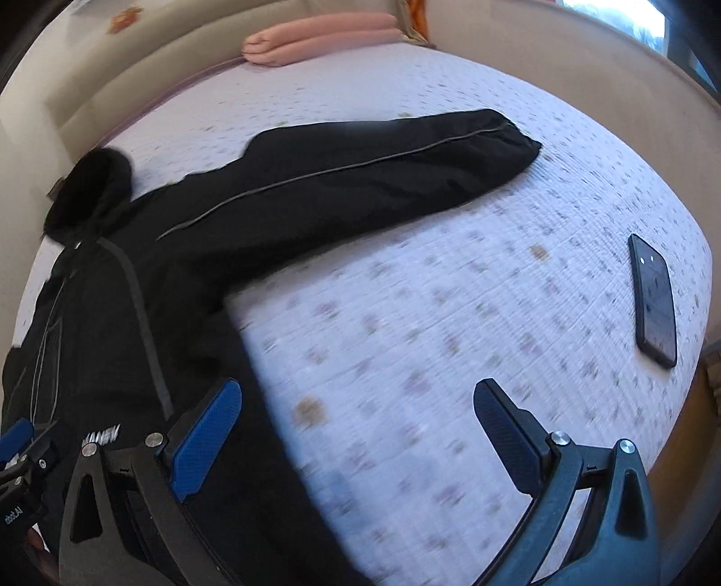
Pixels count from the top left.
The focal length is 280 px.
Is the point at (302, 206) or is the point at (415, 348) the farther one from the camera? point at (302, 206)
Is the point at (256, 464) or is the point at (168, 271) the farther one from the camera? point at (168, 271)
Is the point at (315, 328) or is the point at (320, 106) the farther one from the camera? point at (320, 106)
